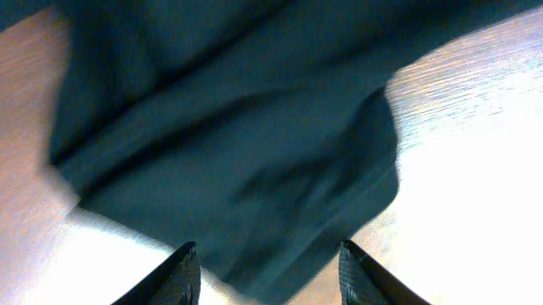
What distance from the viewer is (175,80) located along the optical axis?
0.161m

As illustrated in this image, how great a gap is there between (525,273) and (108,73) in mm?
301

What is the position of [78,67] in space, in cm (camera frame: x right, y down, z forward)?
(-10.9, -4.8, 16.0)

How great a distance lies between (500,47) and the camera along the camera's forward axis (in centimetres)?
15.6

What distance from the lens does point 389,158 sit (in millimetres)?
169

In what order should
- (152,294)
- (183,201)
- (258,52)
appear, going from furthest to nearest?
(183,201) > (258,52) > (152,294)

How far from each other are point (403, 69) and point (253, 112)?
3.44 inches

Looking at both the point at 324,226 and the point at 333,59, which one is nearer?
the point at 333,59

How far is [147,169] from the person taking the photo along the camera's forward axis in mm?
170

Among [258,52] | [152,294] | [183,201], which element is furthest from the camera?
[183,201]

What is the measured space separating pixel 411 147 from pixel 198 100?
12.9 centimetres

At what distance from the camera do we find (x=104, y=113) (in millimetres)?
166

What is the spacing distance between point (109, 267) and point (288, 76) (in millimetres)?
177

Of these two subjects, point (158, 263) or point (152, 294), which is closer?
point (152, 294)

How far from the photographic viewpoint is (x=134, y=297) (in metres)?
0.060

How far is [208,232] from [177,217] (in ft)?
0.072

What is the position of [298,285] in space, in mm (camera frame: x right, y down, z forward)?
(19, 93, 199)

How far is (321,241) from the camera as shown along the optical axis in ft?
0.616

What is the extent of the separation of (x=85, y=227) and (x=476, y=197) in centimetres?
25.7

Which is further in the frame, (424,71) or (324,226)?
(324,226)

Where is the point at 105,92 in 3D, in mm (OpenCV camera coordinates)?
(-95, -35, 163)

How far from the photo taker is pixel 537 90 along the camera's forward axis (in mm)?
162

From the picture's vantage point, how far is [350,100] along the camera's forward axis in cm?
16.2
